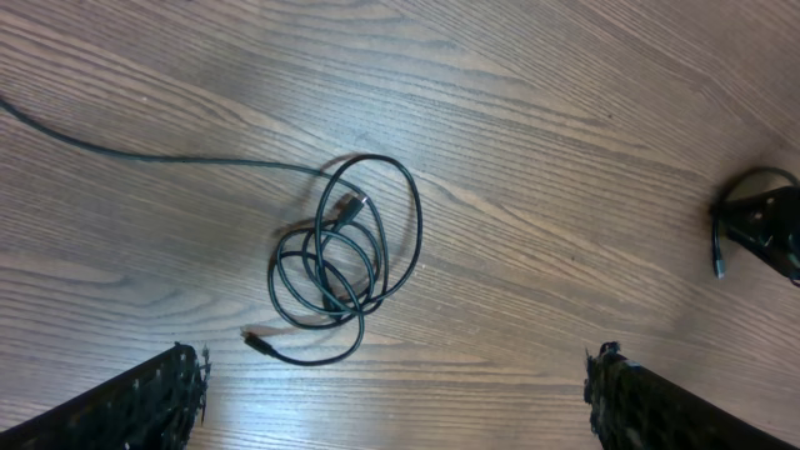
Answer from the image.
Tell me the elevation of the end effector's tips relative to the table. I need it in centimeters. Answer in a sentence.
The drop is 27.7 centimetres.
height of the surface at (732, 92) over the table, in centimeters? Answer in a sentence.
Its height is 0.0 centimetres.
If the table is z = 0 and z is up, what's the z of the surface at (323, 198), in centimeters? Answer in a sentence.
Its height is 1.5 centimetres.
